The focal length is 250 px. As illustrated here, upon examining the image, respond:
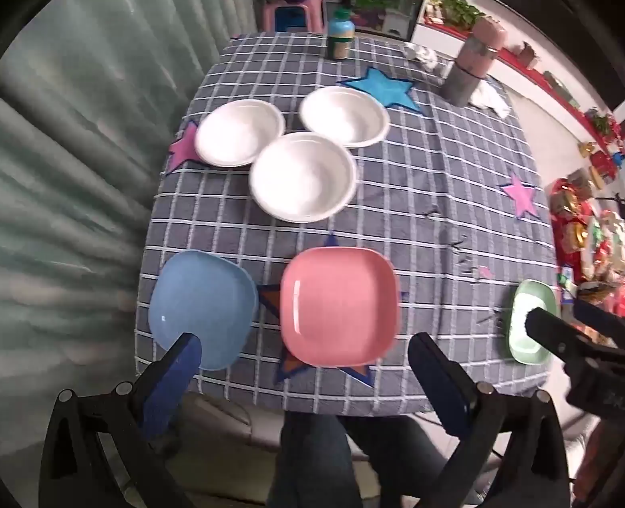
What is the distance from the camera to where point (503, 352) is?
0.993ft

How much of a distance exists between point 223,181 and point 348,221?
19.9 cm

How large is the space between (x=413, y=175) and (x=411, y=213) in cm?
6.7

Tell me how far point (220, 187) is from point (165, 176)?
115mm

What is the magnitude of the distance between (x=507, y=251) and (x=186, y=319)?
0.53 m

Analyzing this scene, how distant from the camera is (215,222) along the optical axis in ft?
1.11

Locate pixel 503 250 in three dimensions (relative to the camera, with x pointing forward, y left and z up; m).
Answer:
(0.337, -0.336, 0.010)

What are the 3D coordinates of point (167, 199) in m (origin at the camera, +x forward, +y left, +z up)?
(0.347, 0.236, 0.091)

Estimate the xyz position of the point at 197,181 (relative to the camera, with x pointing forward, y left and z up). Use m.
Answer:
(0.353, 0.183, 0.117)

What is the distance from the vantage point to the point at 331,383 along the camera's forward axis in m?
0.30

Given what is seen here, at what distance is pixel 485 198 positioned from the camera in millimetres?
354

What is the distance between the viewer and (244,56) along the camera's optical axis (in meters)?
0.42

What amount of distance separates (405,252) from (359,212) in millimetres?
87

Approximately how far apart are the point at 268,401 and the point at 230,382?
5.9 centimetres

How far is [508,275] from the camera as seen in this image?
0.33 metres

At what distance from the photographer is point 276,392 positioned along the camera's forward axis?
0.29 metres

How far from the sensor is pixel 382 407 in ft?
0.94

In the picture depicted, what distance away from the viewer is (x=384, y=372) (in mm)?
300
